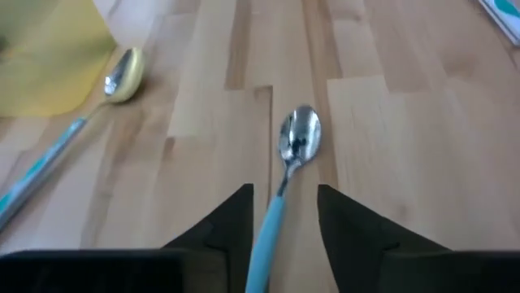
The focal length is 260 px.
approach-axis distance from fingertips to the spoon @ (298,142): 7.1 centimeters
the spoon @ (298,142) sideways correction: 1.4 centimeters to the right
